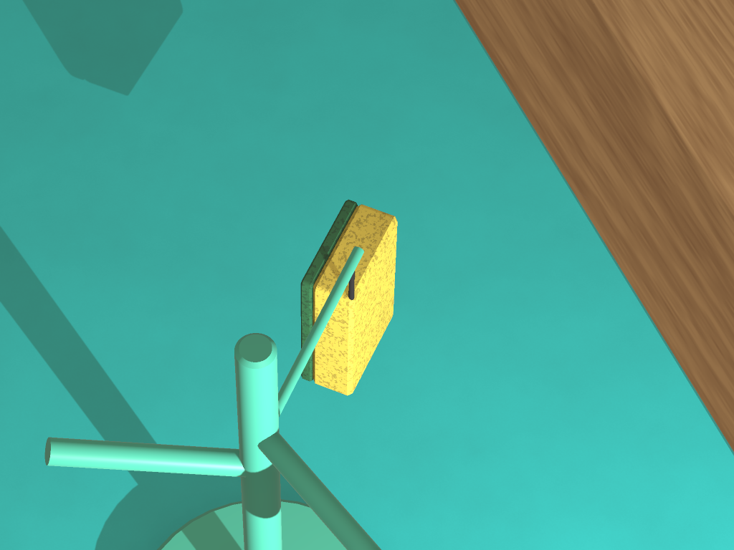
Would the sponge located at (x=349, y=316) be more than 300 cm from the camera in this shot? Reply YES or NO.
NO
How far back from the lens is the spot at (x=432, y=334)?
141 cm
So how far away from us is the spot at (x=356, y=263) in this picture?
121 cm
